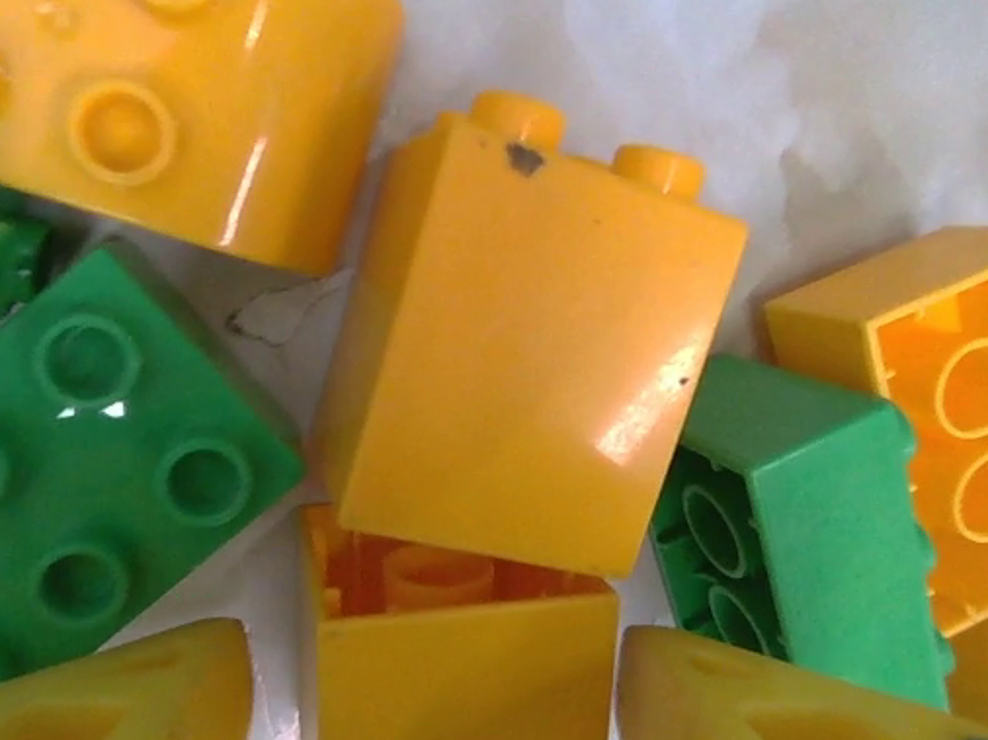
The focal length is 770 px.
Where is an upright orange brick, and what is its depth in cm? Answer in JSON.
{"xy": [463, 707], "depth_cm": 8.2}
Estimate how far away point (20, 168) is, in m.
0.070
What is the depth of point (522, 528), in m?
0.076
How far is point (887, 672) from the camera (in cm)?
9.0
